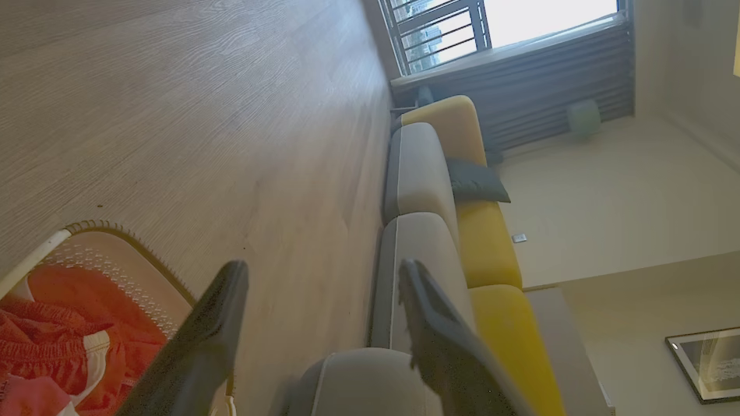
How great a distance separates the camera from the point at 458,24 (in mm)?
3793

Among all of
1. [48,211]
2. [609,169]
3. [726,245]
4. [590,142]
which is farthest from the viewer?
[590,142]

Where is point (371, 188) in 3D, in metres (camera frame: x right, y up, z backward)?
(-0.003, 0.102, -2.073)

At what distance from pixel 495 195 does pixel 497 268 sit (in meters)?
0.76

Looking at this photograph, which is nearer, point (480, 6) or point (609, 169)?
point (609, 169)

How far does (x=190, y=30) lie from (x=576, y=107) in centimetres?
350.5

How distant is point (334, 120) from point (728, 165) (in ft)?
9.39

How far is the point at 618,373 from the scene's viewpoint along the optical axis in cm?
221.2

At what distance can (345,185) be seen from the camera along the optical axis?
5.455ft

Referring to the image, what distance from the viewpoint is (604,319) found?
8.221ft

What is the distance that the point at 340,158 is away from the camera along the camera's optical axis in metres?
1.67

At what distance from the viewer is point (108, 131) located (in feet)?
1.88

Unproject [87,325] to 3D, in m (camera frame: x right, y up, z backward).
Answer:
(-0.310, -0.128, -0.379)

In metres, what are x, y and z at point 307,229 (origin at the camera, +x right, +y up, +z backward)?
(-0.201, -0.067, -1.181)

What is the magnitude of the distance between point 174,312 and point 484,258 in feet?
6.91

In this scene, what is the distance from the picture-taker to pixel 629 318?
245.2 centimetres

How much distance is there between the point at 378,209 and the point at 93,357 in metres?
1.77

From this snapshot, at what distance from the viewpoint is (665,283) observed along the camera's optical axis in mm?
2381

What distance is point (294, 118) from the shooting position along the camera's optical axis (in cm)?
131.5

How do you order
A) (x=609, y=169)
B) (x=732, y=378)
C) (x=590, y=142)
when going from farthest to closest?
(x=590, y=142) > (x=609, y=169) > (x=732, y=378)

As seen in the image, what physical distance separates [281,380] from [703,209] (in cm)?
289.7

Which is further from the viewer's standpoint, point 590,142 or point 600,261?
point 590,142

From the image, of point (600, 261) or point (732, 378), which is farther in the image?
point (600, 261)
